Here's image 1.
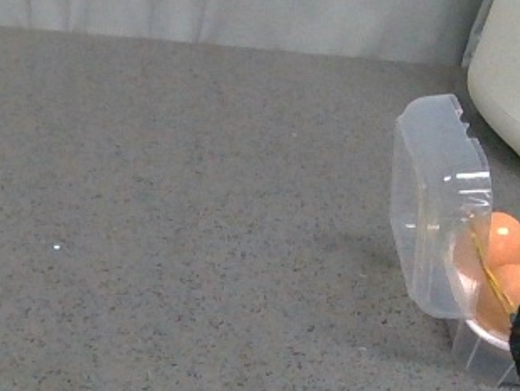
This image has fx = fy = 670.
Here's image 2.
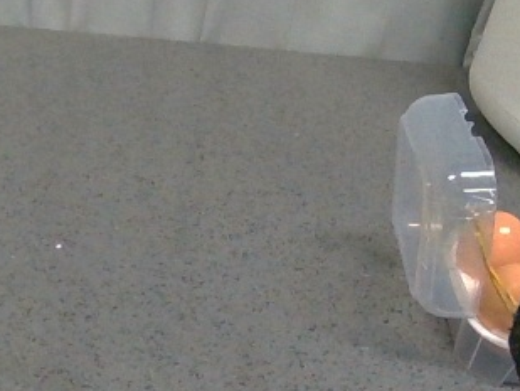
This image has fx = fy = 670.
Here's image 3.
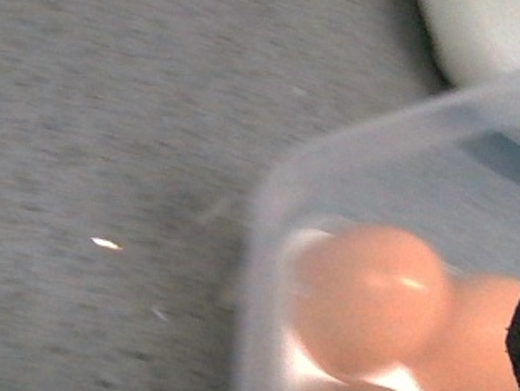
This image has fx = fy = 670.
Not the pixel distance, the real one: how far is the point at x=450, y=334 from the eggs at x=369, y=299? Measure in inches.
1.2 inches
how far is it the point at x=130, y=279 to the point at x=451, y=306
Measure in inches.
3.7 inches
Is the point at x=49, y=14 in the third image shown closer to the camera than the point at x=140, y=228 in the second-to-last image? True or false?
true
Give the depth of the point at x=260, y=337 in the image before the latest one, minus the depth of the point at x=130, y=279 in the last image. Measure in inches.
7.6 inches
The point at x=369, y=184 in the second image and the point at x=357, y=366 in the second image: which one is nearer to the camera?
the point at x=357, y=366 in the second image
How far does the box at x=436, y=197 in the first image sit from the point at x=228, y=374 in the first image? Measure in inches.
5.6 inches
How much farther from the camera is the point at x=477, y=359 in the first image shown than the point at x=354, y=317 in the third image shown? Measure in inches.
8.4 inches
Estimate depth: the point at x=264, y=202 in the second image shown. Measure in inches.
19.9 inches
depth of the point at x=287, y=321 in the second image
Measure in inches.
15.9 inches
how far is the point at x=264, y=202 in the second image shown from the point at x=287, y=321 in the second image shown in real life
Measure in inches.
4.8 inches
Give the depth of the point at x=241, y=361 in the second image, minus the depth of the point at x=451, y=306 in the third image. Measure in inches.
6.7 inches
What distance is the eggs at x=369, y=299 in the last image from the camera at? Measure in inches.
7.0 inches
